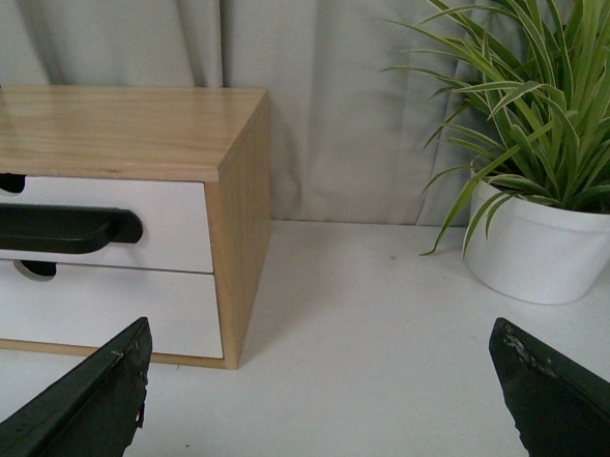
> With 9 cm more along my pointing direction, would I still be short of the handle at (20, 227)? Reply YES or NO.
YES
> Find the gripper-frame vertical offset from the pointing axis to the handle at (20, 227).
Move 0.076 m down.
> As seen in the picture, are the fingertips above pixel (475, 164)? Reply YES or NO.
NO.
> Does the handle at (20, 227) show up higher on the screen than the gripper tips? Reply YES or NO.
YES.
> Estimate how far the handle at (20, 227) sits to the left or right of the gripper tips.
About 0.199 m left, I think.
